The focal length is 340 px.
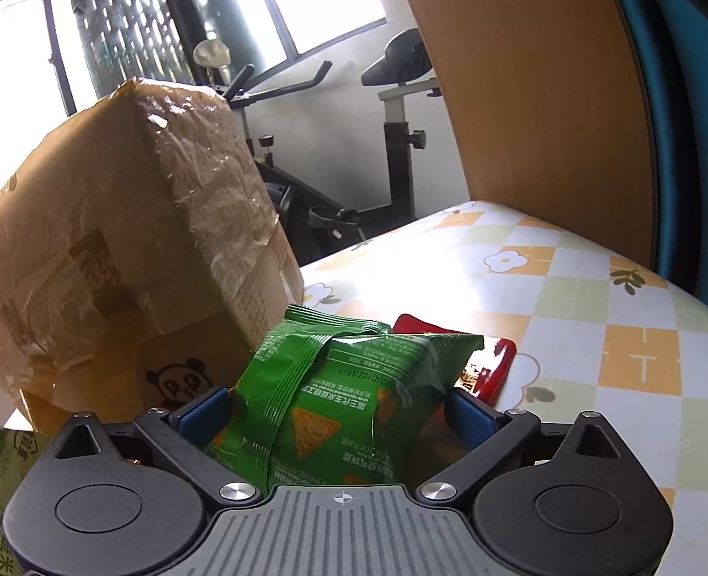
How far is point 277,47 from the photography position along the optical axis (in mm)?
1263

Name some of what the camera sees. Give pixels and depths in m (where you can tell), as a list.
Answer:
- exercise bike (396,152): 0.867 m
- wooden board (538,106): 0.381 m
- pale green bag (7,472)
- dark green corn chip bag (350,394): 0.116 m
- red snack packet (492,367): 0.183 m
- box (126,220): 0.143 m

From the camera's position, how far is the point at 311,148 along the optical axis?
131.7 cm

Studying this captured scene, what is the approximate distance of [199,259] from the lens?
160 mm

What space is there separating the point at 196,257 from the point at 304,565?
0.499 ft

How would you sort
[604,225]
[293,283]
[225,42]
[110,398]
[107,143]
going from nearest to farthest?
[107,143], [110,398], [293,283], [604,225], [225,42]

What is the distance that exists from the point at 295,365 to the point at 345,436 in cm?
3.4

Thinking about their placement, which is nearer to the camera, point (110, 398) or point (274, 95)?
point (110, 398)

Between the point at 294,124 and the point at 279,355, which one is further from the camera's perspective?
the point at 294,124

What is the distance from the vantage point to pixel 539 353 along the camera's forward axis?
0.602 ft

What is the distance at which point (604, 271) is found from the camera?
0.23 metres

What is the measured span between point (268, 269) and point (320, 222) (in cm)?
64.5

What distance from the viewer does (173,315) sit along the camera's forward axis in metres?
0.17

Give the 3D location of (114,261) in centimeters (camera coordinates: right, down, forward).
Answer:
(-12.7, -1.6, 14.9)

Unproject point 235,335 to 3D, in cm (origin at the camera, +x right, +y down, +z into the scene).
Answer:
(-6.5, 2.6, 18.0)

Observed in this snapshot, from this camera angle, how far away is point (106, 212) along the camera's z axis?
13.8cm

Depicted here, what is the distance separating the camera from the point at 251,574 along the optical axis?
0.03 m

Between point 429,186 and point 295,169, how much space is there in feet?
2.06
